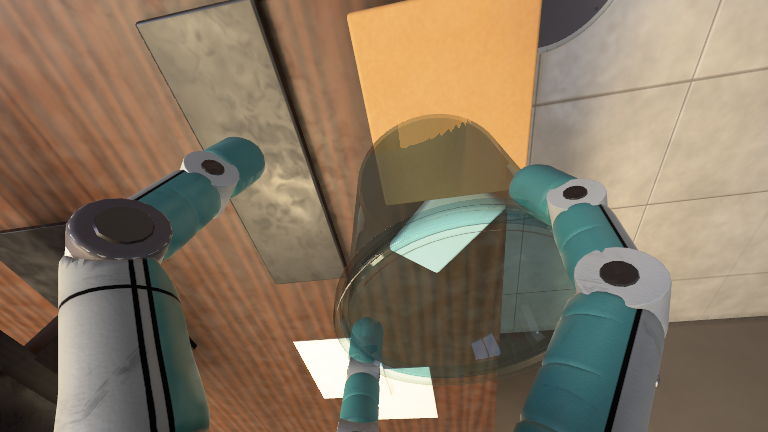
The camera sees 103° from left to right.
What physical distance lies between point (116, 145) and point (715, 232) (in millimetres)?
2513

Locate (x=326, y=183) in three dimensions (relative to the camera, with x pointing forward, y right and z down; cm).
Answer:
(54.3, -10.2, -5.8)

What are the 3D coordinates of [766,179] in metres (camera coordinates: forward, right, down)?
(1.461, 1.826, -0.174)

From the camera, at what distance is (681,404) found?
169.4 centimetres

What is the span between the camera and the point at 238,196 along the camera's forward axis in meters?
0.545

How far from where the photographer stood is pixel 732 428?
157.5 centimetres

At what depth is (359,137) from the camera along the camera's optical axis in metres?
0.492

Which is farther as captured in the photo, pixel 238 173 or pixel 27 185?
pixel 27 185

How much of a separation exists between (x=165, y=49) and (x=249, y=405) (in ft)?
3.618

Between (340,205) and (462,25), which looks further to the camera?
(340,205)

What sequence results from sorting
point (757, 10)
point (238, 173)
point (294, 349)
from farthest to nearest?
1. point (757, 10)
2. point (294, 349)
3. point (238, 173)

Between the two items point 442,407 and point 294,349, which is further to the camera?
point 442,407

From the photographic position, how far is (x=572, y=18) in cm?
93.3

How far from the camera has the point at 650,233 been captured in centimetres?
166.7

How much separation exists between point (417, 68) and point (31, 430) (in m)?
0.904

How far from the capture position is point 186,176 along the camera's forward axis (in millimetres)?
74

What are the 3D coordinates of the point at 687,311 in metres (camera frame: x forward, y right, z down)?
(2.009, 1.993, 0.627)

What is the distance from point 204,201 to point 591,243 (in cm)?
8.9

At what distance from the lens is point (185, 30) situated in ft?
1.314

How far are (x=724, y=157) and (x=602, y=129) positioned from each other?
0.610 meters

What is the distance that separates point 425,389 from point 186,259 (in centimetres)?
75.7

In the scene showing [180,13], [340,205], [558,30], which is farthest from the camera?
[558,30]

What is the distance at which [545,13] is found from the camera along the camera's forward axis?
928 millimetres
